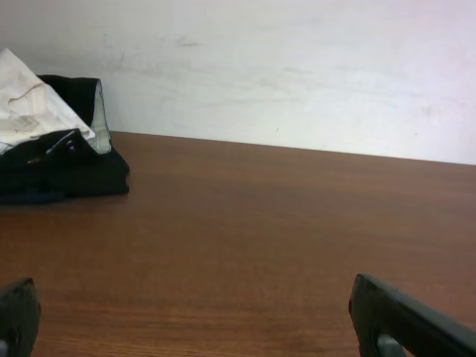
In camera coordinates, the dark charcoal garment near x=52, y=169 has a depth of 0.403 metres.
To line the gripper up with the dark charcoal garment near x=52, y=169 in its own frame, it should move 0.183 metres to the left and 0.094 metres down.
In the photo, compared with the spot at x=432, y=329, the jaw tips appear higher.
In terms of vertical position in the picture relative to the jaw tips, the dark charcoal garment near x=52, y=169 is further up.
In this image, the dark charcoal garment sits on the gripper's left.
